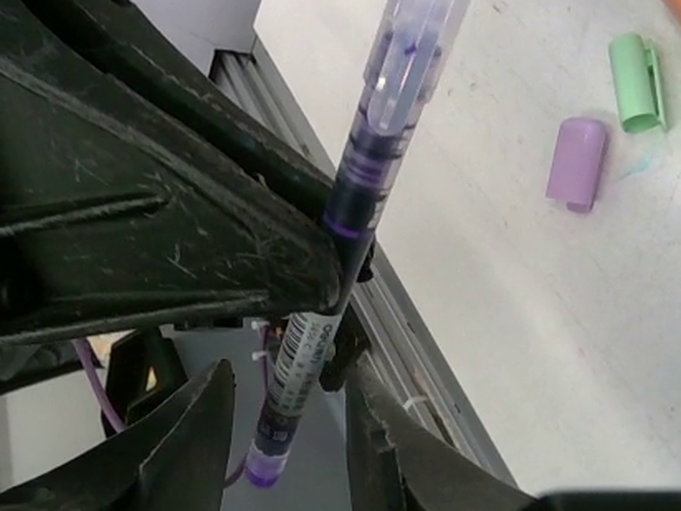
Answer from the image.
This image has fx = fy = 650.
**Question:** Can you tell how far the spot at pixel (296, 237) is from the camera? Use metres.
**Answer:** 0.112 metres

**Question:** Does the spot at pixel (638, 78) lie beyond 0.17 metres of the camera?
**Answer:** yes

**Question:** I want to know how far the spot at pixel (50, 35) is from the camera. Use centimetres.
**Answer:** 11.8 centimetres

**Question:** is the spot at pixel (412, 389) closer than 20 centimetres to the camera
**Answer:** no

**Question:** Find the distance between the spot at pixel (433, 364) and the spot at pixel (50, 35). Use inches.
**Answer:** 14.0 inches

